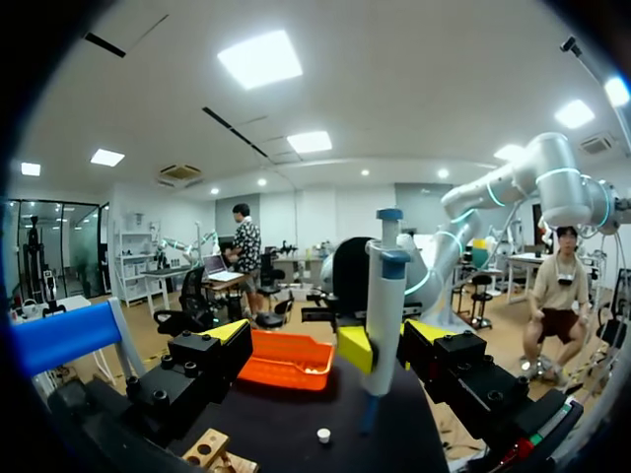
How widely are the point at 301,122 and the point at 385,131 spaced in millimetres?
1234

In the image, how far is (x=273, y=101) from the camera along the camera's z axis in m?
1.845

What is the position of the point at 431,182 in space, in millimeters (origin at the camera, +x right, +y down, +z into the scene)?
(2853, -1720, 4945)

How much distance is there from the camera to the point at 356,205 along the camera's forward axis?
5245 millimetres

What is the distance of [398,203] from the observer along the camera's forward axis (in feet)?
16.785

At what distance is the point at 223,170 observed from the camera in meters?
3.775

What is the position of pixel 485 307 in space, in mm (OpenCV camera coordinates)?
(2505, 962, 2467)

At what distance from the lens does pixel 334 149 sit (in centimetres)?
331.4

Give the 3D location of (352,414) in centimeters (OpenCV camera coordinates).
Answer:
(5.6, 34.6, 32.6)

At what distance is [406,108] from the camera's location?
1.993m

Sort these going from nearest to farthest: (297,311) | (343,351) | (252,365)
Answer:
(343,351), (252,365), (297,311)

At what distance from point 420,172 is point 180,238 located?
6204mm

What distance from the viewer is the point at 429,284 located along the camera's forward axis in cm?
37.1

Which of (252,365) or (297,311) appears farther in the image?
(297,311)

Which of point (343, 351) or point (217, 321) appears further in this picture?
point (217, 321)

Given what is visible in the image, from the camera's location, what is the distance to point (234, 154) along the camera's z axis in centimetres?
306.8

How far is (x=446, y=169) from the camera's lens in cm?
380.1

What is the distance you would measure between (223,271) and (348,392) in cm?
227.4

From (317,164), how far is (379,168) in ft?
4.276

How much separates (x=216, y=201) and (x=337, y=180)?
3.940 m

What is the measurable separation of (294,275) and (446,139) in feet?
12.301

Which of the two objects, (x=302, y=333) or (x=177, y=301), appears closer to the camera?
(x=302, y=333)

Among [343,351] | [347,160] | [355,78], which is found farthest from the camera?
[347,160]
